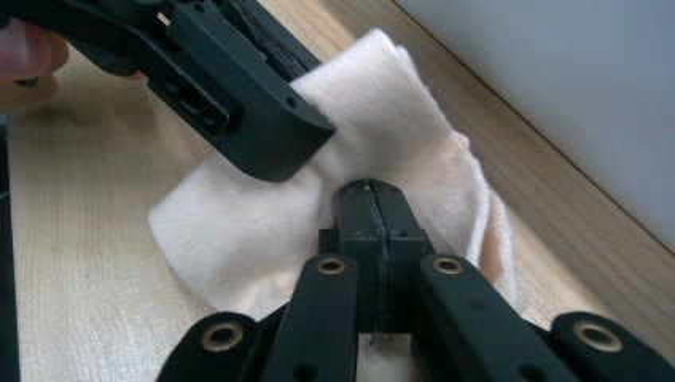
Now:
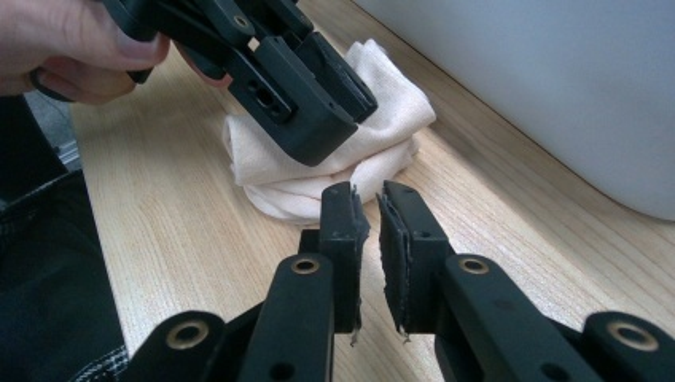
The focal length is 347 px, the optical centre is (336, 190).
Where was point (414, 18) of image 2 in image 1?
[526, 68]
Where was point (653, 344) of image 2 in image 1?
on the gripper
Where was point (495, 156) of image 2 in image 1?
[651, 306]
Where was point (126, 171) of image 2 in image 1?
[78, 245]
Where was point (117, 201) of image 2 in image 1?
[57, 299]
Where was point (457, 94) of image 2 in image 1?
[576, 186]
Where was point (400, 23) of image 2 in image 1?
[493, 67]
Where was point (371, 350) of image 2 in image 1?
out of view
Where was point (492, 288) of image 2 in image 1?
on the gripper
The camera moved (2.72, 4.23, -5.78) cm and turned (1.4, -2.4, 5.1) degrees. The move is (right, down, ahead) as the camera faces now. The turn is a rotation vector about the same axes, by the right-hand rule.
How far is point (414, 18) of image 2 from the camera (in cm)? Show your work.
In image 1: (526, 68)
Lens distortion: small
With the camera's turn undone = (526, 68) rotated by (-1.4, 2.4, -5.1) degrees = (532, 57)
Shift in x = 532 - 414 = 118 px
Pixels from centre = 532 - 336 = 196 px
Depth = (focal length × move right - pixels from centre × move ahead) / shift = (347 × 2.72 - 196 × (-5.78)) / 118 = (943.84 - (-1132.88)) / 118 = 2076.72 / 118 = 17.6 cm
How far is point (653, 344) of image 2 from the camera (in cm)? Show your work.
In image 1: it moves with the camera, so can't triangulate
Estimated depth ≈ 5.1 cm
